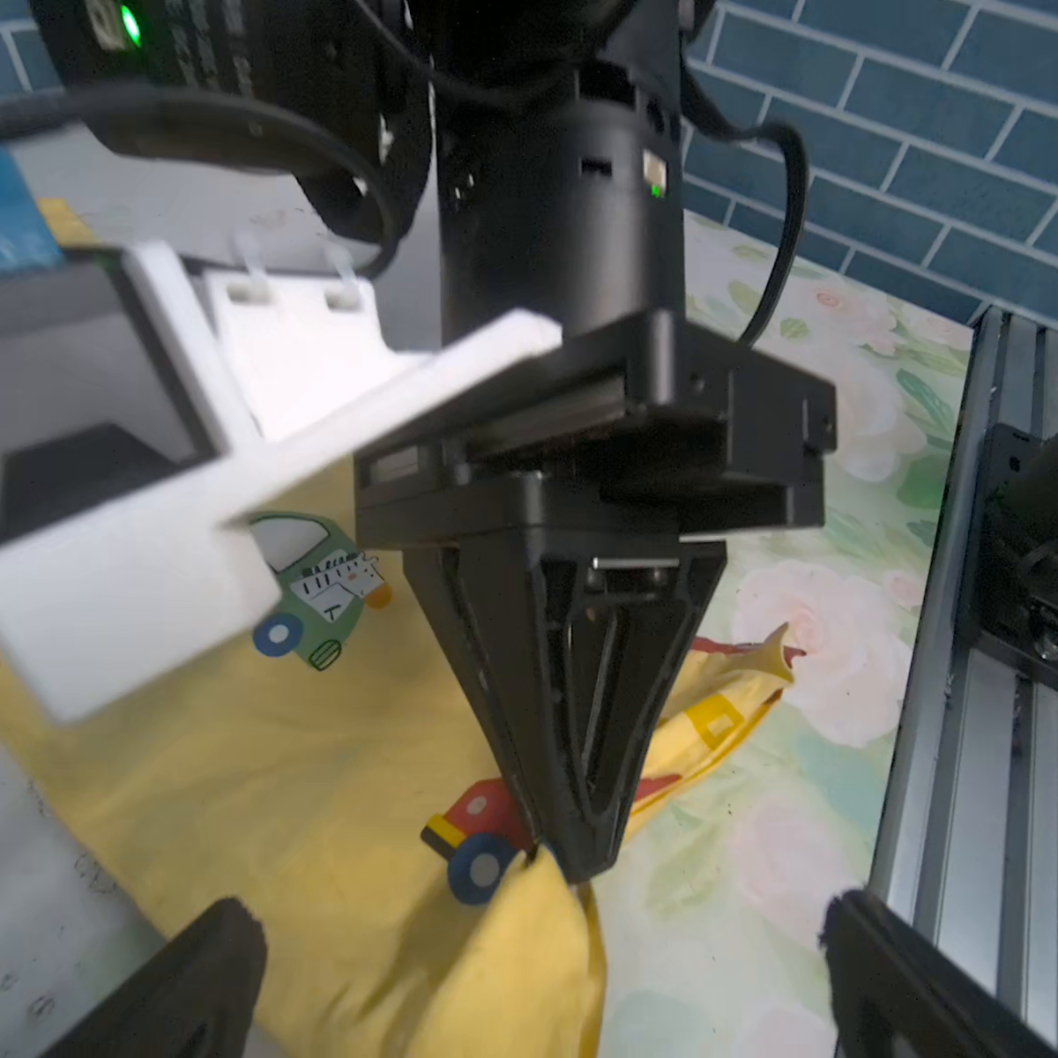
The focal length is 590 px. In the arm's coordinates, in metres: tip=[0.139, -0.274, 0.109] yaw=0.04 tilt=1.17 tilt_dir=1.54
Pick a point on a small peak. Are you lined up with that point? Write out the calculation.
Small peak: at (565, 879)
Spot straight below the gripper: (481, 988)
Gap right in the image ≈ 0.012 m
Gap up in the image ≈ 0.012 m
Image right, in the arm's axes = (cos(yaw), sin(yaw)) = (cos(0.04), sin(0.04)) = (0.999, 0.040)
Image up, in the arm's axes = (-sin(yaw), cos(yaw)) = (-0.040, 0.999)
Move = gap right × image right + gap up × image up = 0.012 × (0.999, 0.040) + 0.012 × (-0.040, 0.999) = (0.012, 0.012) m
Target = tip + move = (0.139, -0.274) + (0.012, 0.012) = (0.151, -0.262) m
Distance to move = √(0.012² + 0.012²) = 0.017 m
Lined up (within 0.02 m)? 0.017 < 0.02, so yes
